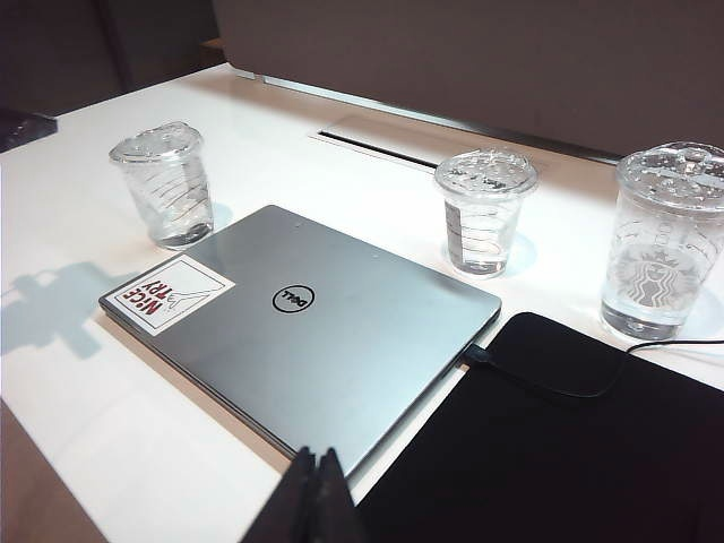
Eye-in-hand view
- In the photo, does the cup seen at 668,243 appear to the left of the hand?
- No
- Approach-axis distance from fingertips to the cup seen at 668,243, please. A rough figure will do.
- 274 millimetres
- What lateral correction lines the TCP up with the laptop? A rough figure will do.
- 46 millimetres left
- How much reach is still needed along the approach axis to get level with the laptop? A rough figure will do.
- 294 millimetres
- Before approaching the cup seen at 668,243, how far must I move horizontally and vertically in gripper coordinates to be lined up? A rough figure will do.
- 222 millimetres right, 99 millimetres down
